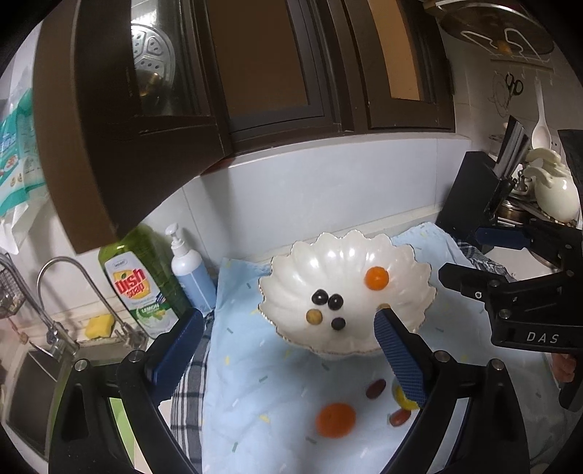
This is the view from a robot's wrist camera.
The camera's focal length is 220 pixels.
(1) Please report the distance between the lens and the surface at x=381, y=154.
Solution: 0.414 m
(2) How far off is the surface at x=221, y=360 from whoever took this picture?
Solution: 0.309 m
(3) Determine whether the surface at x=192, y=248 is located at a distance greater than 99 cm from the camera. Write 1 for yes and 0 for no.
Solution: 0
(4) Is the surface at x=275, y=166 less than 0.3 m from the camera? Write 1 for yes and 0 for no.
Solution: 0
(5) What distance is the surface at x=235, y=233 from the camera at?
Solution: 0.422 m
